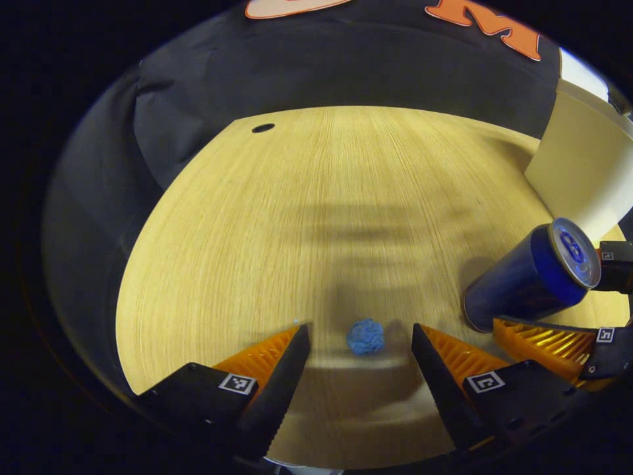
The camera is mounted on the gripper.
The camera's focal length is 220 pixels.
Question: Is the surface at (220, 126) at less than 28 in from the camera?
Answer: Yep

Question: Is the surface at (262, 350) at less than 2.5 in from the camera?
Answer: Nope

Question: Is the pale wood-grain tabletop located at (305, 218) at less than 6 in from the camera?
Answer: Nope

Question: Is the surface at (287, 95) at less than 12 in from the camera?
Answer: Nope

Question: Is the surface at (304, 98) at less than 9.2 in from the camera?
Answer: Nope

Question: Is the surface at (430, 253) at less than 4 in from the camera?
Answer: Nope

